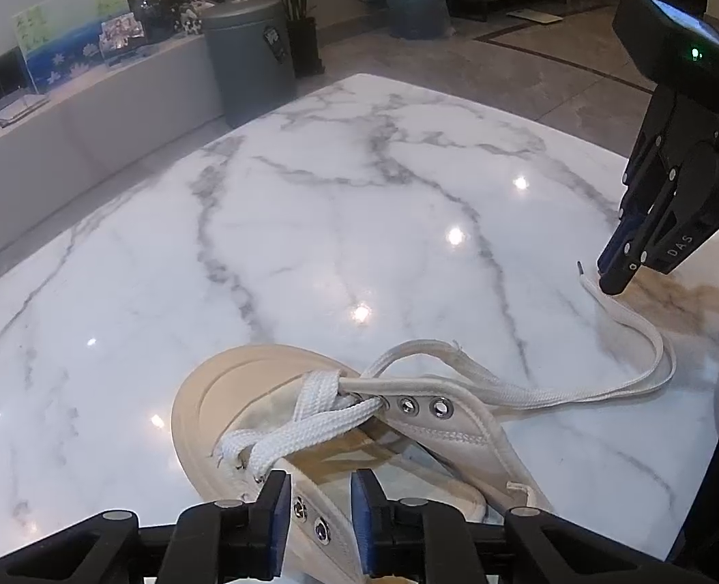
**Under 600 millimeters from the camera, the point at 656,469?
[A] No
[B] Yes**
B

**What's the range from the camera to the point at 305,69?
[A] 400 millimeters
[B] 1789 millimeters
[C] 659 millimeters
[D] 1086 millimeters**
B

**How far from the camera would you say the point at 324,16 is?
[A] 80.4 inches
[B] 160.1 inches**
A

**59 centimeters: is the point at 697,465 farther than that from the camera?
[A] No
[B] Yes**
A

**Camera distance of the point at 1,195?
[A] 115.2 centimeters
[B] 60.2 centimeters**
A

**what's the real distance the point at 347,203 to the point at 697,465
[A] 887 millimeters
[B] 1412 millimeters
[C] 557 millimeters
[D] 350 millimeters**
D

